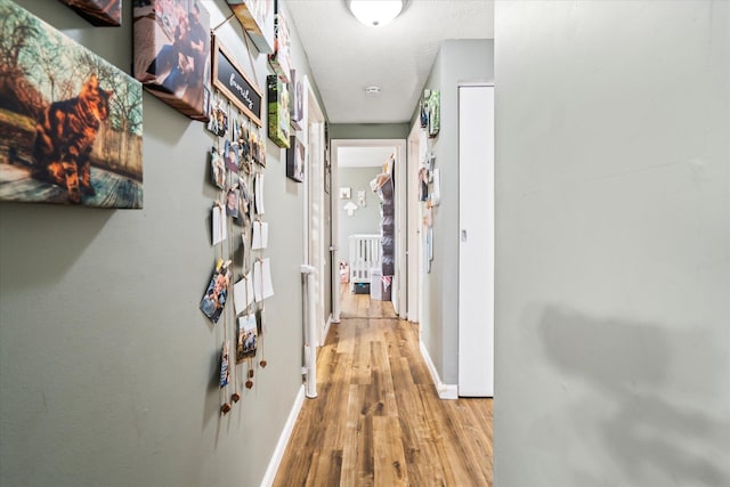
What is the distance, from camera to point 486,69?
2359 mm

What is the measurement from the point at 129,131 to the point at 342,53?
2.28 meters

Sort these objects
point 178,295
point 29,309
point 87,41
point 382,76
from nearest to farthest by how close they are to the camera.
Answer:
point 29,309 < point 87,41 < point 178,295 < point 382,76

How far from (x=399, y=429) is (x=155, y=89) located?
1.95 m

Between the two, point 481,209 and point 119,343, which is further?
point 481,209

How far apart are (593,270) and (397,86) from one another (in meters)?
2.90

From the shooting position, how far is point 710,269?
16.3 inches

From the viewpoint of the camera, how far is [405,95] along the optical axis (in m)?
3.40

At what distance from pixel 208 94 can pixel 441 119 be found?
1765 millimetres

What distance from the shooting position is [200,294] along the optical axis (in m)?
0.93

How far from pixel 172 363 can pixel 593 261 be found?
0.84 m

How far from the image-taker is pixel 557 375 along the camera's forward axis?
0.74 m

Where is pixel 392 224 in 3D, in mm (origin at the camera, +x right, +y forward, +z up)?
(390, 5250, 271)

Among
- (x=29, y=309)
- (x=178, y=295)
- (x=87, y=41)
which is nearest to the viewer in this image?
(x=29, y=309)

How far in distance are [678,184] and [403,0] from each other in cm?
192

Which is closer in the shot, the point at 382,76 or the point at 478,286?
the point at 478,286

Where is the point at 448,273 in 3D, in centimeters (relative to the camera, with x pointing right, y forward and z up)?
(54, 242, -19)

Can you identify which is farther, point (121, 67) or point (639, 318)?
point (121, 67)

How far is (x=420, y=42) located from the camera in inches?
95.2

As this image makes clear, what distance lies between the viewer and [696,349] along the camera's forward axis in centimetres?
43

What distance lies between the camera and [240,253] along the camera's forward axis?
47.1 inches

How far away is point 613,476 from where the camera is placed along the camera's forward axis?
1.89ft

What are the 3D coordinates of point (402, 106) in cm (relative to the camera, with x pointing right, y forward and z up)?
(37, 373, 136)
